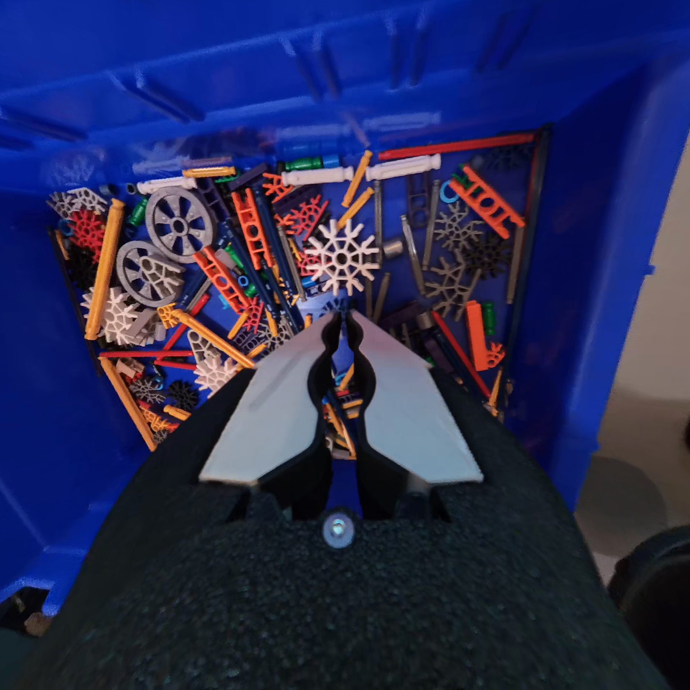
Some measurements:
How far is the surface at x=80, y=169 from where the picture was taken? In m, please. The depth is 0.132 m.
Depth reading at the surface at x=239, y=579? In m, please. Roughly 0.045 m.
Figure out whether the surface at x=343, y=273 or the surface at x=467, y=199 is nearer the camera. The surface at x=467, y=199 sits closer.
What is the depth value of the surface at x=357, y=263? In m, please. Maybe 0.148 m.
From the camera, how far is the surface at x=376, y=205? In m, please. About 0.140 m from the camera.
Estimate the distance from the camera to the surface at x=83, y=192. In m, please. About 0.157 m from the camera.
